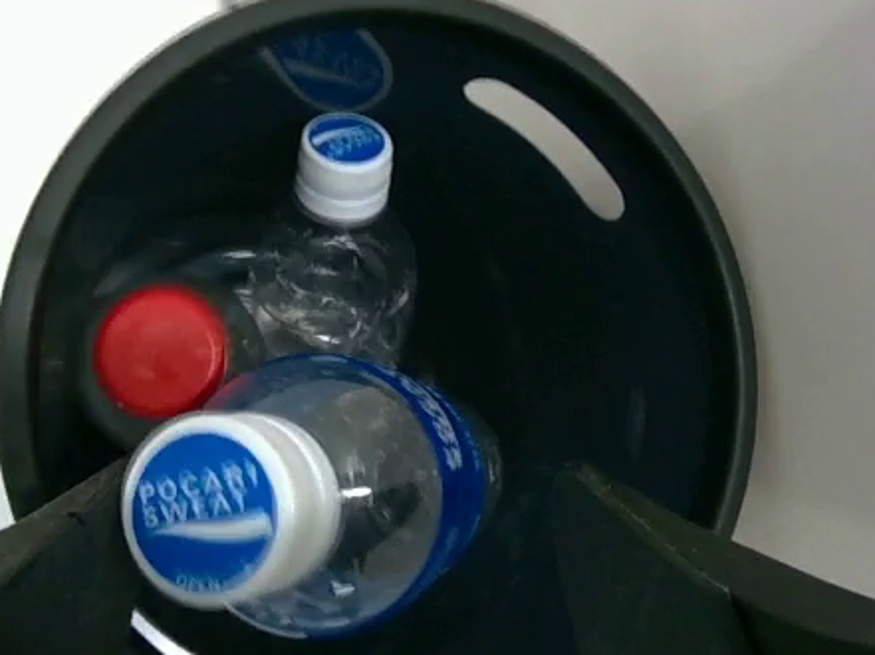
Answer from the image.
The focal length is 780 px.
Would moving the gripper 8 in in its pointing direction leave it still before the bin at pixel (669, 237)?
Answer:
No
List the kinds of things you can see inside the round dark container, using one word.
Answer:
Bottles
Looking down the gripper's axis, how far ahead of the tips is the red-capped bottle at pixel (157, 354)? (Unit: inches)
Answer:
Around 1.6 in
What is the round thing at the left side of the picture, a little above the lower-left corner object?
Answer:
A red cap
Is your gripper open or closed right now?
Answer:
My gripper is open.
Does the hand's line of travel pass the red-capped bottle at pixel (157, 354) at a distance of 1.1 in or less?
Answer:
No
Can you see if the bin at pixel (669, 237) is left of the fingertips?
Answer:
No
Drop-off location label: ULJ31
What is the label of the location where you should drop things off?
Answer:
The drop-off location label is ULJ31.
